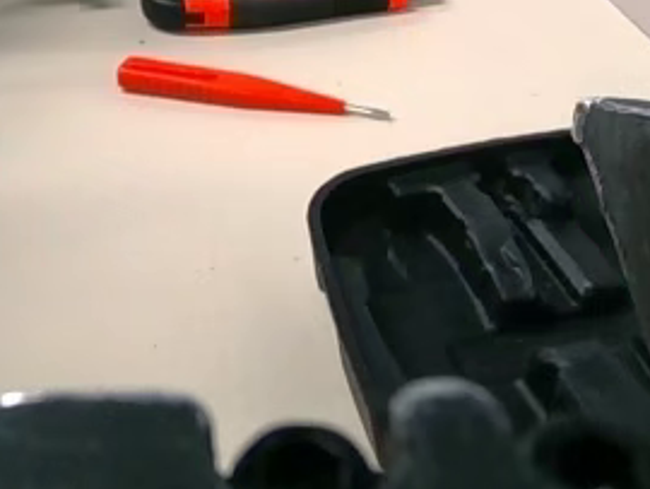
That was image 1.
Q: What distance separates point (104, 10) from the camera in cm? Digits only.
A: 53.8
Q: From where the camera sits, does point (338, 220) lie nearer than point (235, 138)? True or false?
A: True
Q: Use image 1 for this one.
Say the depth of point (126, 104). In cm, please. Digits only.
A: 45.5
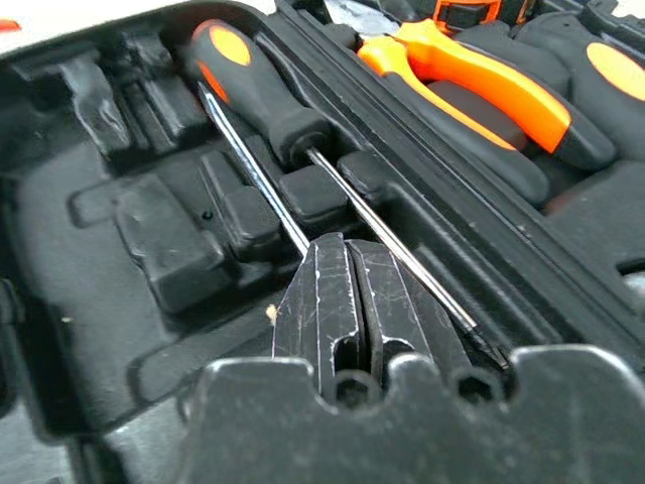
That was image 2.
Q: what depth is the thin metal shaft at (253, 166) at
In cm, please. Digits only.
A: 13.6
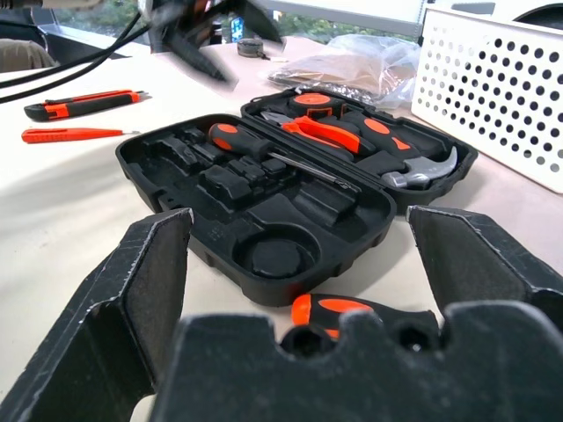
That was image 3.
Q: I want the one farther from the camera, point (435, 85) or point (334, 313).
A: point (435, 85)
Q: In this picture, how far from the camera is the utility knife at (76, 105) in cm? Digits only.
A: 47.6
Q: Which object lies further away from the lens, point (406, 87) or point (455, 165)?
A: point (406, 87)
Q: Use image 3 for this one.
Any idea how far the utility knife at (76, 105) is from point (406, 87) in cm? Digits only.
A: 47.8
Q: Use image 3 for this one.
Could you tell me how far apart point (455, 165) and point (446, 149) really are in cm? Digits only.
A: 2.6
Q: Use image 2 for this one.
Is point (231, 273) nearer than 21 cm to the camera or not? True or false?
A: True
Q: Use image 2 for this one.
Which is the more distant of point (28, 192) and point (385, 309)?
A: point (28, 192)
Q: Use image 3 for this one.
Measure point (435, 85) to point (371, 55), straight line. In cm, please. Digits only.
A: 17.5
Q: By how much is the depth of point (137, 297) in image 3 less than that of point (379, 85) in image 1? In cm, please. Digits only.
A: 41.1
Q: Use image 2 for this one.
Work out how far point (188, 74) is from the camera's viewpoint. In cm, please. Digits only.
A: 16.8
